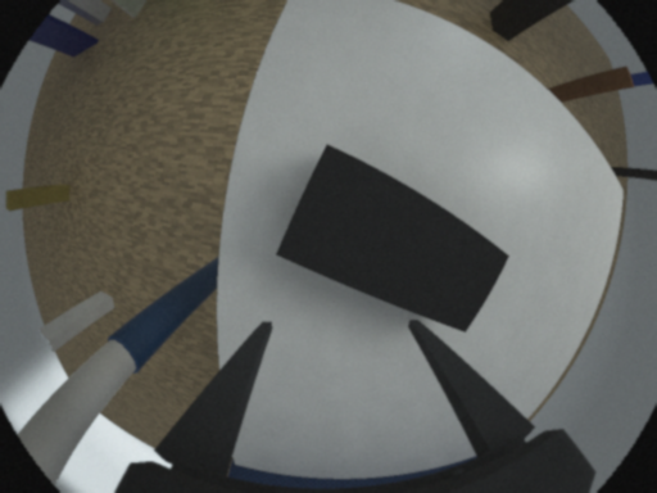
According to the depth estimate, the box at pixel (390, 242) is 7 in from the camera.
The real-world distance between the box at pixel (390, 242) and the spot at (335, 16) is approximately 11 in.
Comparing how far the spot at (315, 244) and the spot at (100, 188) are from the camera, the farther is the spot at (100, 188).
